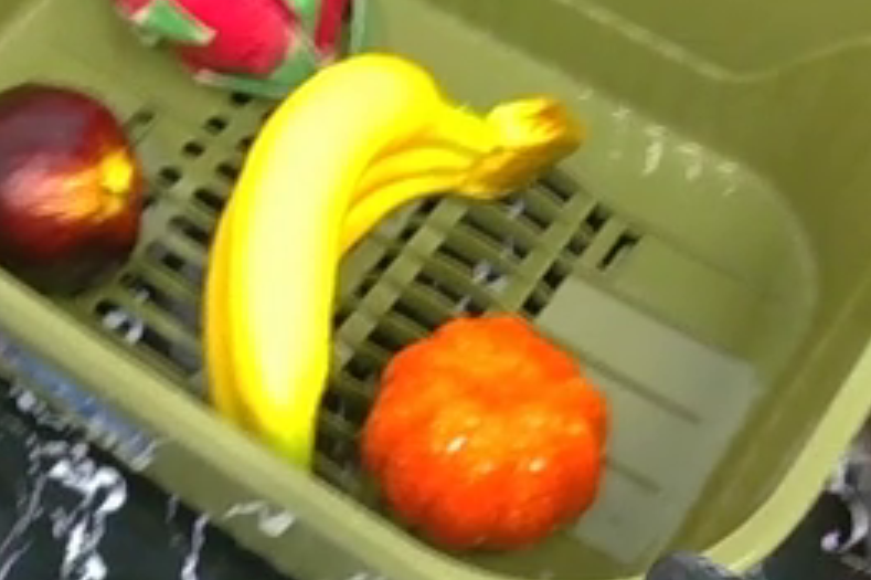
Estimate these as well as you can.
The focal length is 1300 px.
Along the image's horizontal, which way should someone push the dark red fruit located at 24,180 to move it toward the yellow banana, right or left?
right
If you number the objects in this photo along a horizontal line so that the orange located at 488,429 gets a larger number than the yellow banana, do you start counting from the right or left?
left
After a 90-degree counterclockwise rotation of the image, is the orange located at 488,429 positioned above or below the dark red fruit located at 24,180?
above
In top-left-origin pixel coordinates, is the y of the orange located at 488,429 minus the y of the yellow banana negative or positive?
positive
